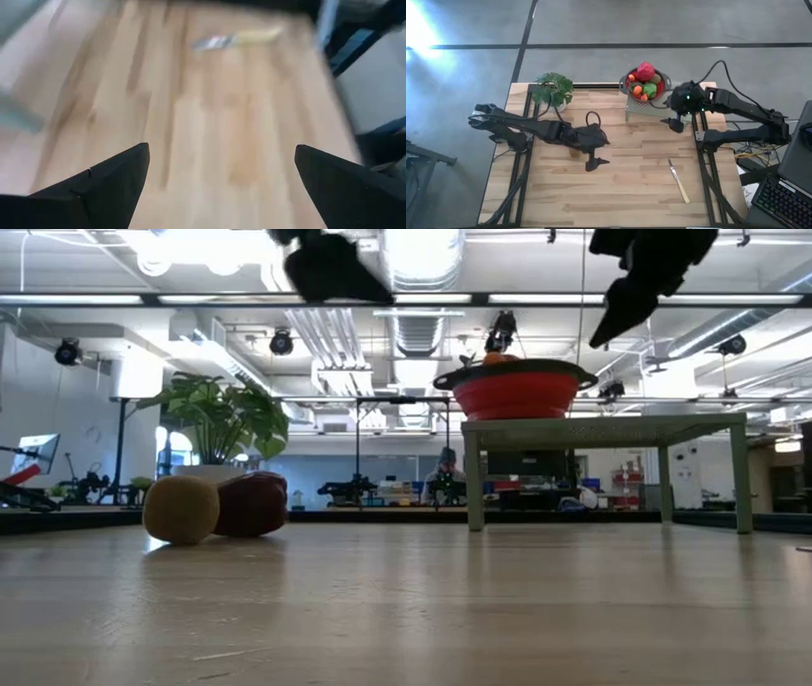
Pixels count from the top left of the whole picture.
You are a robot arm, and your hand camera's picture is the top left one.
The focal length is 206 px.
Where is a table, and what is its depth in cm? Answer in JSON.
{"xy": [221, 158], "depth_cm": 32.1}
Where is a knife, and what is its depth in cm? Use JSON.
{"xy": [237, 38], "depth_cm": 45.8}
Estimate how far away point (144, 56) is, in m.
0.400
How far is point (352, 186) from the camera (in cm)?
7.1
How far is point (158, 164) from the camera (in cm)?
30.3
